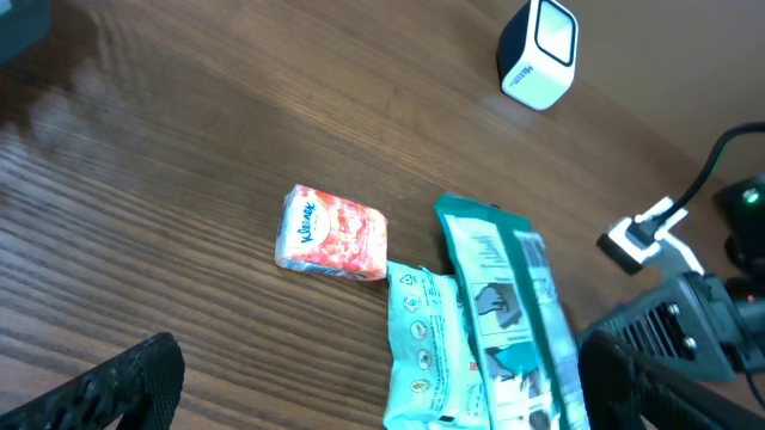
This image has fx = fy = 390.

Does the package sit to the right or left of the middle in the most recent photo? Right
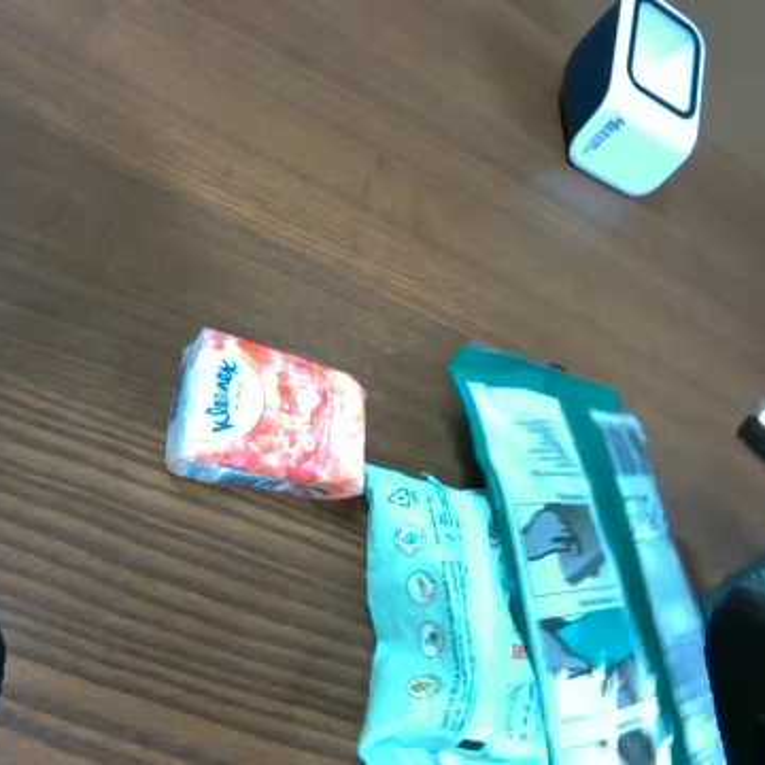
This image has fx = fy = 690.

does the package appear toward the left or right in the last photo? Right
